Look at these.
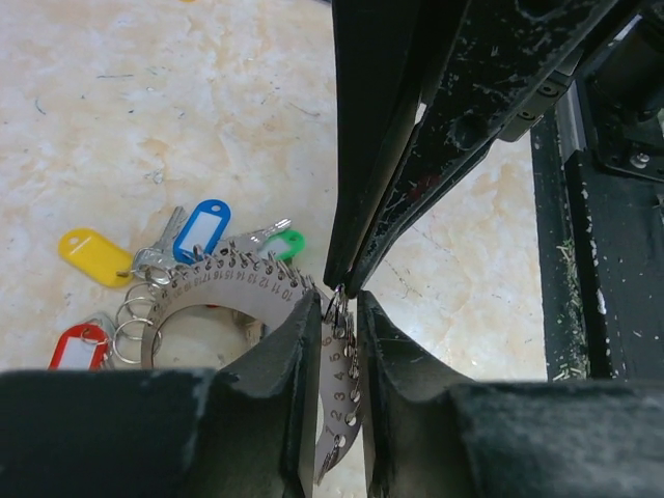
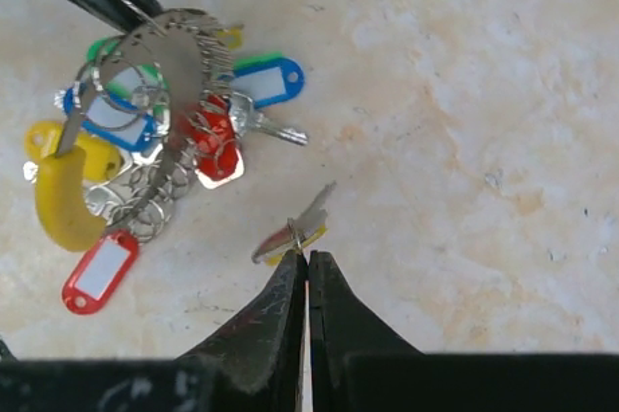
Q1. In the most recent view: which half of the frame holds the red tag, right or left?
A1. left

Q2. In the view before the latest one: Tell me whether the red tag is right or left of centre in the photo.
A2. left

